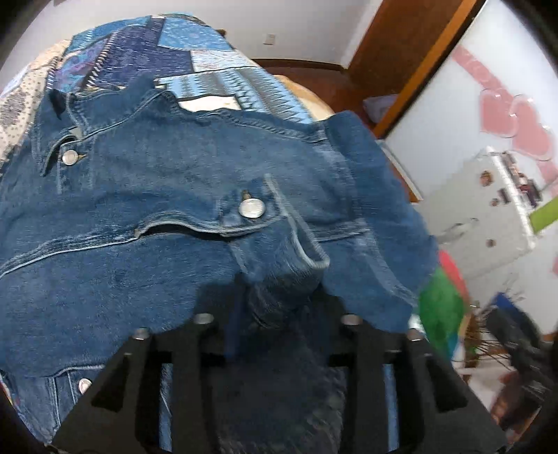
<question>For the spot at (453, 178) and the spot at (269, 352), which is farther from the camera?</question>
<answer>spot at (453, 178)</answer>
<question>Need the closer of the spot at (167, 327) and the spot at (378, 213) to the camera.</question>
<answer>spot at (167, 327)</answer>
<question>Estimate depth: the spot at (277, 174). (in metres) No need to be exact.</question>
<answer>0.18</answer>
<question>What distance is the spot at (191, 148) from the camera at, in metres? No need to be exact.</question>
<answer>0.18</answer>
